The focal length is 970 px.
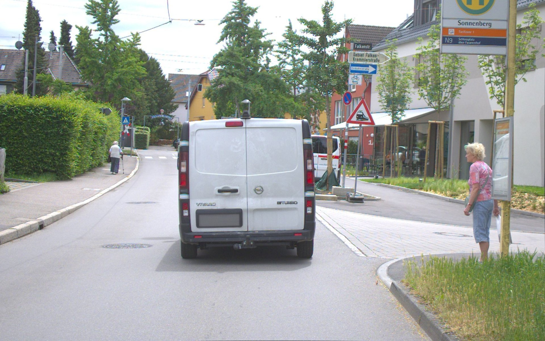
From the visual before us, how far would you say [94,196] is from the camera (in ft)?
90.9

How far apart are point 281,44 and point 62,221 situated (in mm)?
56802

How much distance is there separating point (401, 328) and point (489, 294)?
94 cm

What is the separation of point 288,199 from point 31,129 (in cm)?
2130

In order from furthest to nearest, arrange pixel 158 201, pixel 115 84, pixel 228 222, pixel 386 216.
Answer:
pixel 115 84 → pixel 158 201 → pixel 386 216 → pixel 228 222

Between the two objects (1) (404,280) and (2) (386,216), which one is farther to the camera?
(2) (386,216)

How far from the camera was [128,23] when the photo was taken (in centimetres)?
7616

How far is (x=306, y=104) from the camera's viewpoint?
7663 cm

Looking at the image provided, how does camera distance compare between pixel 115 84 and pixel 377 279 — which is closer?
pixel 377 279

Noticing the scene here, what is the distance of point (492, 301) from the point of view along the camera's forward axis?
7937 mm

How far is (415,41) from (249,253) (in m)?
39.5

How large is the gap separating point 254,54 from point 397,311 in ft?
223

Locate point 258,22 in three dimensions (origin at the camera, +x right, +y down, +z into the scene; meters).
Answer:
(-0.98, -11.35, 77.10)

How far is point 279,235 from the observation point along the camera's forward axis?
1250 centimetres

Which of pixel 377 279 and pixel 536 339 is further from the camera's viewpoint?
pixel 377 279

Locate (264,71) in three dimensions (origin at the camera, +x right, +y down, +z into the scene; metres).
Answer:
(-0.52, -7.58, 77.53)

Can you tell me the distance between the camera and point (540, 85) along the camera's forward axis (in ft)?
122

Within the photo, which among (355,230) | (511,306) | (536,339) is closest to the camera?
(536,339)

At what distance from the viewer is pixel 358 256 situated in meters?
14.2

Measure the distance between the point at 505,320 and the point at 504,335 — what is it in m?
0.21

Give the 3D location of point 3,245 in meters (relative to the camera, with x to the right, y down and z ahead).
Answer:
(-4.22, 1.23, 15.34)

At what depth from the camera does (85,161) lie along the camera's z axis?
34604 millimetres

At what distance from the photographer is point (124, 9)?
248ft
